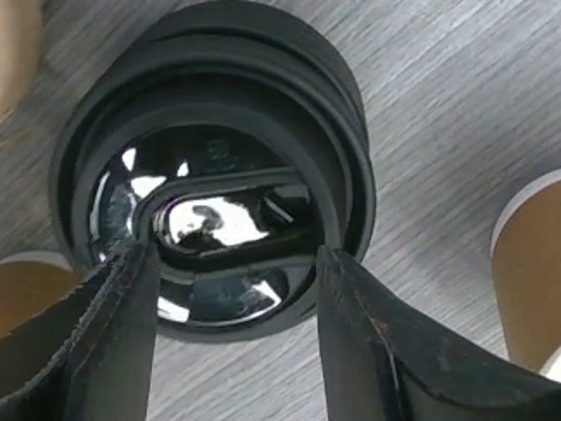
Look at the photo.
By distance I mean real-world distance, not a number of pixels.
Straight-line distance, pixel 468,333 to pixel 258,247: 124 mm.
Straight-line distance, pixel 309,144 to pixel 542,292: 73 mm.
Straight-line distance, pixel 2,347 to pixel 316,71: 121 mm.
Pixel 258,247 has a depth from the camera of 178 mm.
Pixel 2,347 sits 88 mm from the camera.
